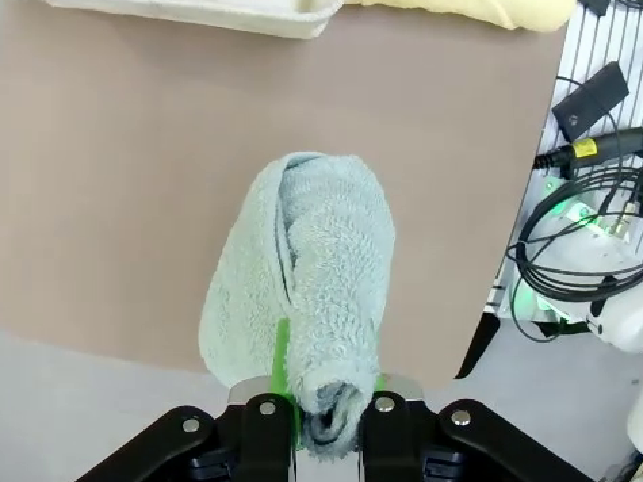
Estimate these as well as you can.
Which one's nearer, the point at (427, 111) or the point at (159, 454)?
The point at (159, 454).
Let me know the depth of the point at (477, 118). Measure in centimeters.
Around 49.3 centimetres.
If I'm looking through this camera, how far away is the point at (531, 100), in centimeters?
Around 49.5 centimetres.
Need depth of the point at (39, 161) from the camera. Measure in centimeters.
Around 43.8 centimetres.
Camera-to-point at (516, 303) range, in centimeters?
Around 74.2 centimetres.
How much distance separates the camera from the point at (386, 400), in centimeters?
Around 11.1 centimetres.
